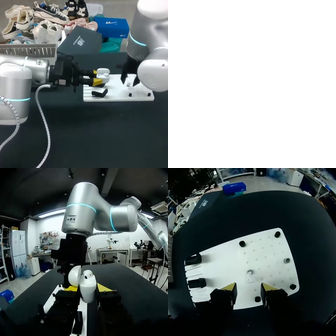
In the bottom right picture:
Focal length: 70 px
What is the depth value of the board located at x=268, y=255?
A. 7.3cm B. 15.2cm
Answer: B
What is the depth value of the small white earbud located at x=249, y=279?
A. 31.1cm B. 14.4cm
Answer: B
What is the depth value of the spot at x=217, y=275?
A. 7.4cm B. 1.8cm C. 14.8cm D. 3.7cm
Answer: C
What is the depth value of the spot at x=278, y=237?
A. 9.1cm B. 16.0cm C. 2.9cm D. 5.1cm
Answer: B
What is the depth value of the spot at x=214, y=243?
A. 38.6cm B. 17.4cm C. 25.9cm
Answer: B
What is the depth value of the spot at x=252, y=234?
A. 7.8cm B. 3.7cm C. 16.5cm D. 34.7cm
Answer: C
